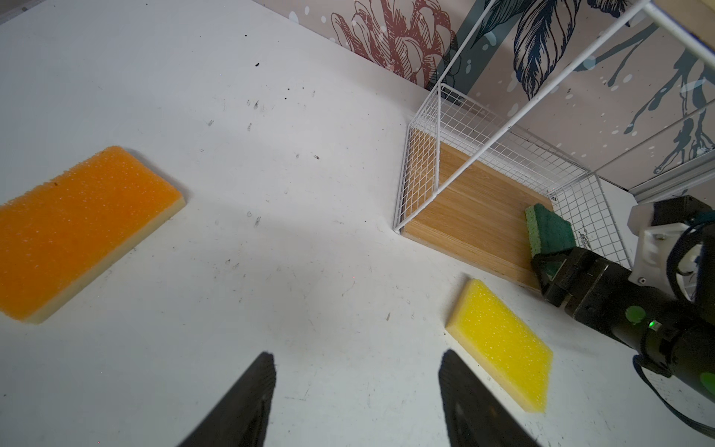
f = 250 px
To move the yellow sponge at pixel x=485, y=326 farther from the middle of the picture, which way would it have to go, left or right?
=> Right.
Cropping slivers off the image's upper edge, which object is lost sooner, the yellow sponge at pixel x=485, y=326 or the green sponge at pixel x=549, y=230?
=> The green sponge.
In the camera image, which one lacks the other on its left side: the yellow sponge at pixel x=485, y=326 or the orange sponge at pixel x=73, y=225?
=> The orange sponge.
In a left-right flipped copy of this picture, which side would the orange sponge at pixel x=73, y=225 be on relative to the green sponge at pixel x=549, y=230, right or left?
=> Right.
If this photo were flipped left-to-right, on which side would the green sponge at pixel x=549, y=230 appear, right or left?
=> Left.
